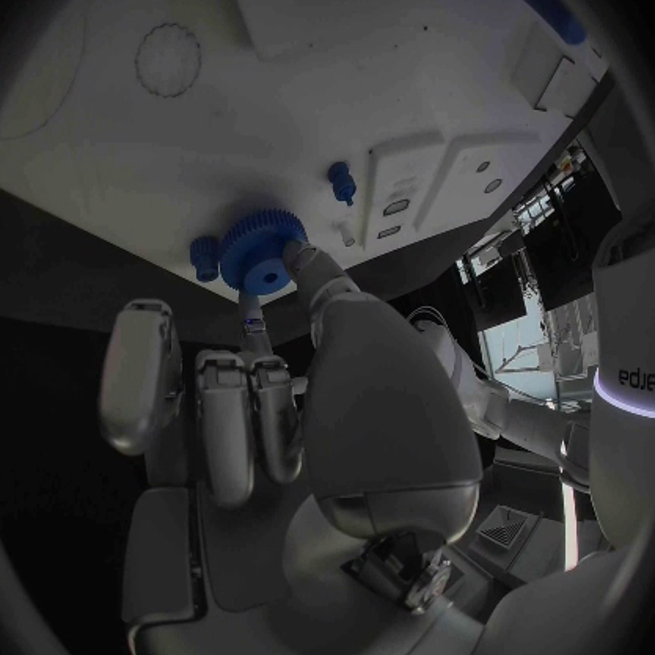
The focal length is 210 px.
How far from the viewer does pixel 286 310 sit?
0.35 meters

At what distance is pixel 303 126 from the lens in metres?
0.08

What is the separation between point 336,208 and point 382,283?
0.977 feet

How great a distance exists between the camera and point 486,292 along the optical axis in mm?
1302

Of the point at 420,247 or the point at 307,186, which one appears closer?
the point at 307,186

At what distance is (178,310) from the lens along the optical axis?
19.6 cm

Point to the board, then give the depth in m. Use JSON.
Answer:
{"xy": [247, 112], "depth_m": 0.066}

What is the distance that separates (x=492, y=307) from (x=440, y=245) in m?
1.34

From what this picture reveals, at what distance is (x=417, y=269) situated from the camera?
1.410 ft

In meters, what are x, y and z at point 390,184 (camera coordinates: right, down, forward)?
(0.046, -0.081, 0.134)

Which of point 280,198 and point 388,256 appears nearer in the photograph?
point 280,198

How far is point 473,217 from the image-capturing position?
0.24 metres

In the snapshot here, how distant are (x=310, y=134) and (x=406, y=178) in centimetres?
7.8

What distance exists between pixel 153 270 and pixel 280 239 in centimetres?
10.2

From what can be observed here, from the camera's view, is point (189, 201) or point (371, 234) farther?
point (371, 234)

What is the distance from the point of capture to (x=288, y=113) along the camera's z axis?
0.07 metres

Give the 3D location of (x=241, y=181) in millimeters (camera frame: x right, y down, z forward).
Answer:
(-45, -64, 97)

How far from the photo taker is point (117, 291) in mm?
117
